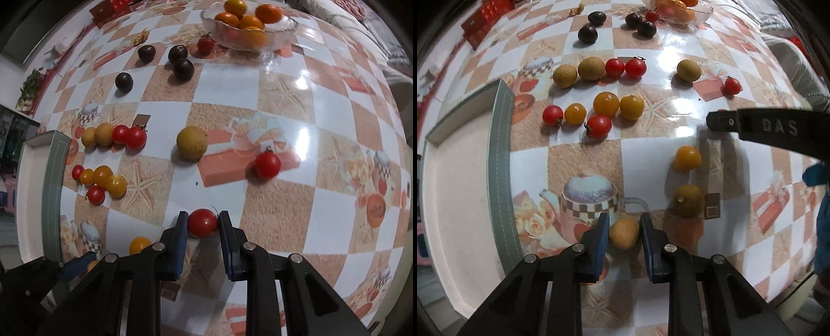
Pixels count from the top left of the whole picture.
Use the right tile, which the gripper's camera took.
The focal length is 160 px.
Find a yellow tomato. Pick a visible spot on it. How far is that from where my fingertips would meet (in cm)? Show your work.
Where the fingertips would meet: at (624, 218), depth ≈ 13.1 cm
Yellow tomato: at (687, 158), depth ≈ 11.9 cm
Forward = object depth - fingertip depth = 11.9 - 13.1 = -1.2 cm
Right of the fingertips ≈ 4.9 cm
Down from the fingertips ≈ -4.9 cm
Total distance = √(forward² + right² + down²) = √((-1.2)² + 4.9² + (-4.9)²) = 7.0 cm
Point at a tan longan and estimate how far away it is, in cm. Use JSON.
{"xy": [624, 233], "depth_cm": 11.0}
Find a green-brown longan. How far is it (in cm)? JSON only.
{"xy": [688, 201], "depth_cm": 11.3}
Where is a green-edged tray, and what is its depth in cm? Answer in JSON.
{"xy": [499, 160], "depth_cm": 10.7}
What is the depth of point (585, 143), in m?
0.135
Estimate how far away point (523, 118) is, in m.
0.136
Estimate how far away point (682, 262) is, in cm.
6.4
